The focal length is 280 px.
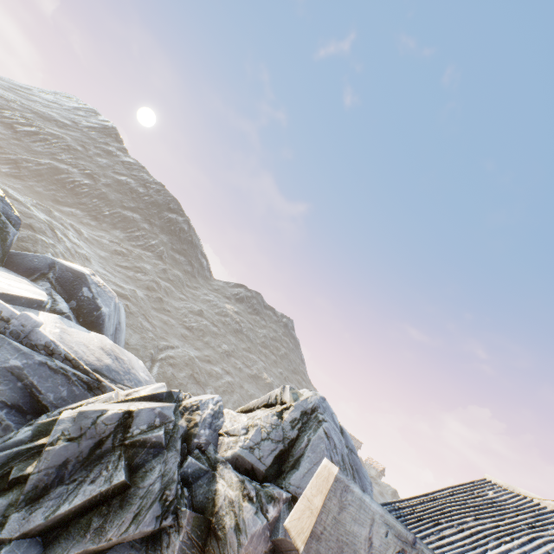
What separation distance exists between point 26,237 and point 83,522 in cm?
3401

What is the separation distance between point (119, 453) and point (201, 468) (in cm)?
219

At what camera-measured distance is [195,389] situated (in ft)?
127

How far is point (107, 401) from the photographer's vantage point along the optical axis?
8.98 m

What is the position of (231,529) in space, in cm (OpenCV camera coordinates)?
(-102, 565, 620)

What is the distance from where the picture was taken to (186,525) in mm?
6223

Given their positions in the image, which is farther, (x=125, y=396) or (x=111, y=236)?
(x=111, y=236)

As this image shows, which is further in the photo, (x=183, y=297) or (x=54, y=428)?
(x=183, y=297)

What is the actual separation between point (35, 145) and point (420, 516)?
320 feet

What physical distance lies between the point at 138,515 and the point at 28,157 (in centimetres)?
8743

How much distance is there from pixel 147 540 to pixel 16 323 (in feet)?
29.0

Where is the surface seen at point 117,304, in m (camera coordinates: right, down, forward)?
(-13.28, 2.27, 23.03)

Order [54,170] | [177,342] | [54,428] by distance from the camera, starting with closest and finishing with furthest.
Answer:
[54,428]
[177,342]
[54,170]

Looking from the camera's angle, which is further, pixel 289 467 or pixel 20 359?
pixel 20 359

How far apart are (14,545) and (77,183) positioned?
86.4m

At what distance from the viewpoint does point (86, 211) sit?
2749 inches

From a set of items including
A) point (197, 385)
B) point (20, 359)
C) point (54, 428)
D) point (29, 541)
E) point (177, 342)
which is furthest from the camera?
point (177, 342)

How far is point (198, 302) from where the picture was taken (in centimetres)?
7825

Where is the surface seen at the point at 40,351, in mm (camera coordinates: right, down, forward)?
(-8941, 2828, 10461)

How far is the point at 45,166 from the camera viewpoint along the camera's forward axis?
67125 mm

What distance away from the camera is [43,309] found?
14.9 metres

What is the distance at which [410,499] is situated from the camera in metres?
8.96

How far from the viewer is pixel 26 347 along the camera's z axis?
1025 cm
